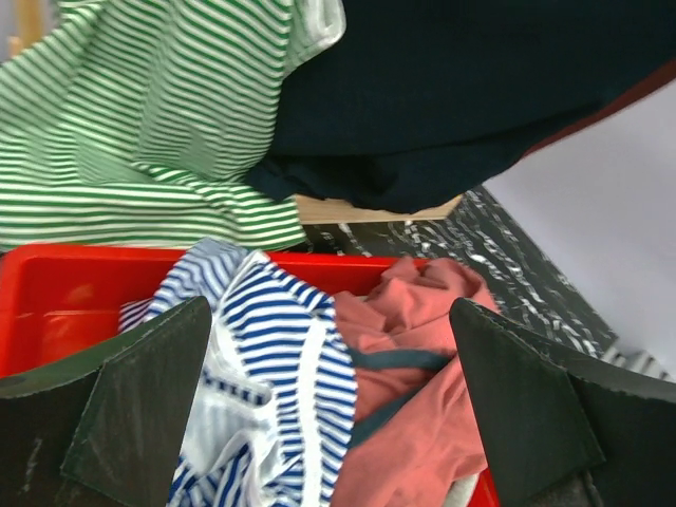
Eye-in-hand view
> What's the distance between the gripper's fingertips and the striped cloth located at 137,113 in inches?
Approx. 14.5 inches.
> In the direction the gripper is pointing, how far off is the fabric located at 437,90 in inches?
Approx. 9.0 inches.
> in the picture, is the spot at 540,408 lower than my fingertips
Yes.
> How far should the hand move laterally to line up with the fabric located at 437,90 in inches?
3.1 inches to the right.
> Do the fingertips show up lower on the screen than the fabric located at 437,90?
Yes.
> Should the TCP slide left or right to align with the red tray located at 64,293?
Left.
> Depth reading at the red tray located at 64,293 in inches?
Approx. 13.1 inches.
